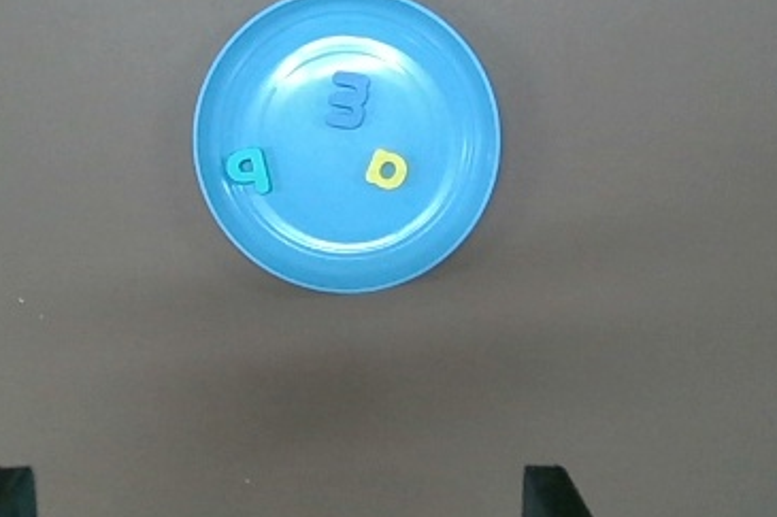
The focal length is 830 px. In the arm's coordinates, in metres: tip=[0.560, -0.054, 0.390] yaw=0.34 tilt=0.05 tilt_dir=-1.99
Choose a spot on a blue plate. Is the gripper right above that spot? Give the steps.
Blue plate: at (350, 152)
Going straight down, the gripper lands at: (340, 192)
Error right in the image ≈ 0.006 m
Error up in the image ≈ 0.026 m
Image right, in the arm's axes = (cos(yaw), sin(yaw)) = (cos(0.34), sin(0.34)) = (0.943, 0.333)
Image up, in the arm's axes = (-sin(yaw), cos(yaw)) = (-0.333, 0.943)
Move = error right × image right + error up × image up = 0.006 × (0.943, 0.333) + 0.026 × (-0.333, 0.943) = (-0.003, 0.027) m
New position = tip + move = (0.560, -0.054) + (-0.003, 0.027) = (0.557, -0.027) m
Distance to move = √((-0.003)² + 0.027²) = 0.027 m
Lined up (within 0.02 m)? 0.027 ≥ 0.02, so no
